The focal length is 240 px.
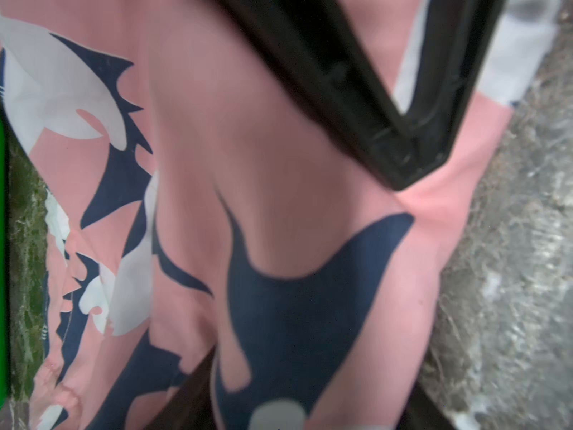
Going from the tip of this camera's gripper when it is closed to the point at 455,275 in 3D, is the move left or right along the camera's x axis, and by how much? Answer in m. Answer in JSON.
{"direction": "right", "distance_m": 0.052}

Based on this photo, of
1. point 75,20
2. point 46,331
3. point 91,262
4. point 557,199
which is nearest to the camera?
point 557,199

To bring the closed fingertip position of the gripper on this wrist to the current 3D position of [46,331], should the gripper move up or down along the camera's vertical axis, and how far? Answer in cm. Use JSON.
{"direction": "down", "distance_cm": 4.5}

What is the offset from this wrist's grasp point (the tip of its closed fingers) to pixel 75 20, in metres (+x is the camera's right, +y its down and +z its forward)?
(-0.112, -0.141, 0.032)

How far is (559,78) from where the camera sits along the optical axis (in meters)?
0.064

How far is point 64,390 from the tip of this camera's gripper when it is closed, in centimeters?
22.5

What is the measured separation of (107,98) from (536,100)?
0.188 m

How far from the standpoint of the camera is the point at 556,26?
64 millimetres

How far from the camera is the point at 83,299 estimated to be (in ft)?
0.629

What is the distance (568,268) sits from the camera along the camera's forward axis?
0.067m

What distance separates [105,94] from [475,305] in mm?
195

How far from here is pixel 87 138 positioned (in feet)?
0.478

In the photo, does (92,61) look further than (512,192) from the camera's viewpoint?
Yes

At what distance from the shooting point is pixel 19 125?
147 millimetres

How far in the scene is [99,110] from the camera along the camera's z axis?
0.462ft

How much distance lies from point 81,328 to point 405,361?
23.5cm

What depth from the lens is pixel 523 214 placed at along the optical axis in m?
0.071

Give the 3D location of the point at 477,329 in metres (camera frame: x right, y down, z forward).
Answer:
(0.066, 0.037, 0.078)

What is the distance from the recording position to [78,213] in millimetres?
155

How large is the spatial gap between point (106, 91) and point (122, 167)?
0.038 m

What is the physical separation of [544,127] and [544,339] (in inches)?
2.43

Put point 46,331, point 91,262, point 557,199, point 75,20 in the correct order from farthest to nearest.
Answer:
point 46,331 → point 91,262 → point 75,20 → point 557,199

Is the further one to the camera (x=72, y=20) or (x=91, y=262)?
(x=91, y=262)

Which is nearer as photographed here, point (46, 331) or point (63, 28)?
point (63, 28)

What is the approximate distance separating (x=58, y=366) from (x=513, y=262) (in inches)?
12.19

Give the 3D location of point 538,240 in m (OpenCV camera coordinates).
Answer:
(0.079, 0.007, 0.070)

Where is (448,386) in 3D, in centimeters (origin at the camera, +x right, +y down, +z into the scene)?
(5.9, 5.8, 8.4)
